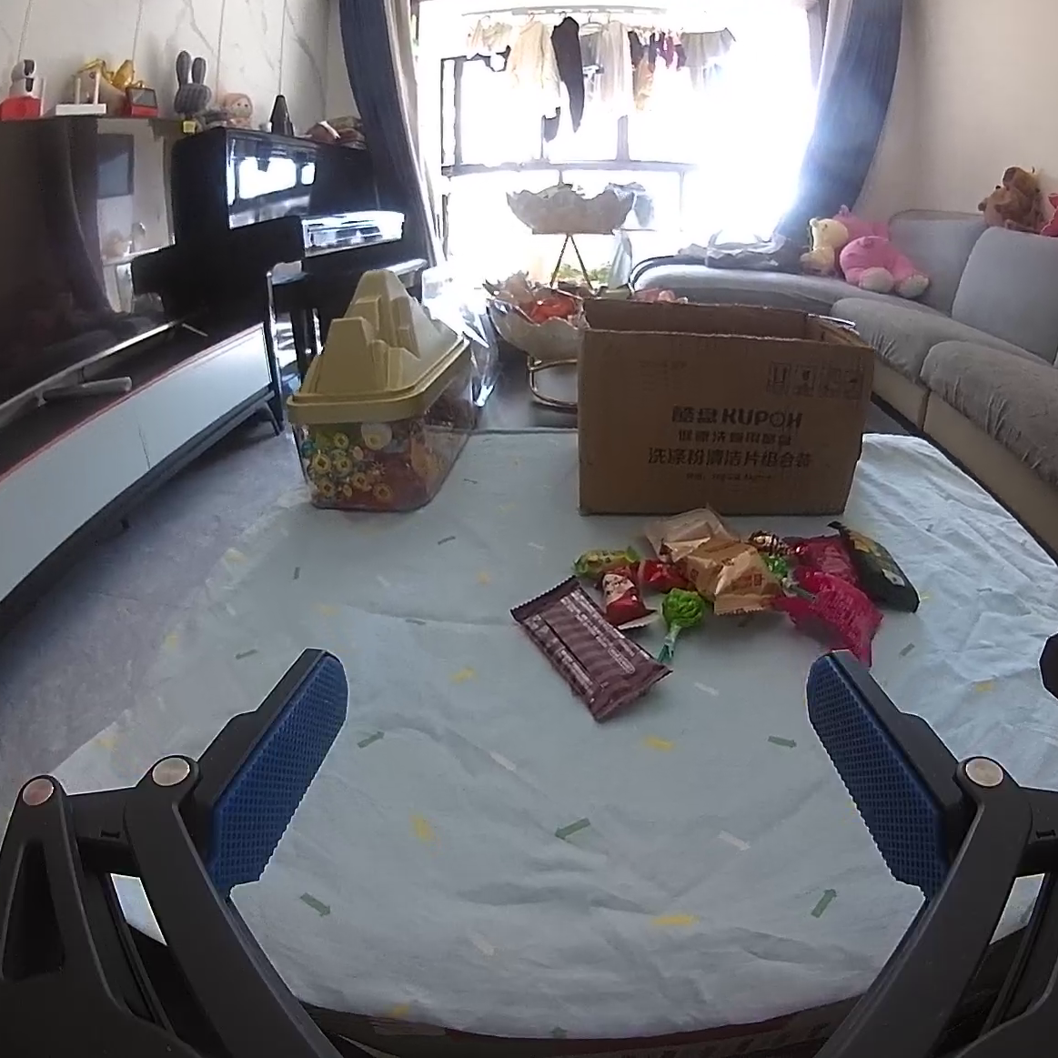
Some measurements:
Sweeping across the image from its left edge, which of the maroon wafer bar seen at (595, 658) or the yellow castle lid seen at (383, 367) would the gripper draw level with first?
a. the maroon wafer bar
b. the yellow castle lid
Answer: b
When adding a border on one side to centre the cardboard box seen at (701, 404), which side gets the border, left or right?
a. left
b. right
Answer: b
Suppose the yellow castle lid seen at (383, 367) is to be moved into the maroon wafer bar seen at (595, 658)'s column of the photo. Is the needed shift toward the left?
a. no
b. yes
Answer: a
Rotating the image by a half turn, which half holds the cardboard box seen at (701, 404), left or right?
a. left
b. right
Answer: a
